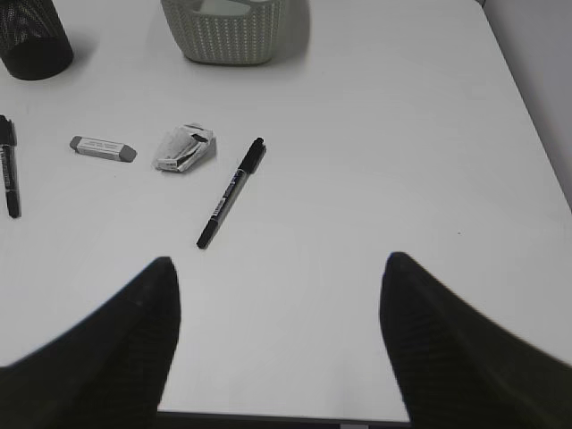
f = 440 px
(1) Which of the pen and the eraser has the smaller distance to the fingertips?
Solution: pen
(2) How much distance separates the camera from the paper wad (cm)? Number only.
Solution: 43.8
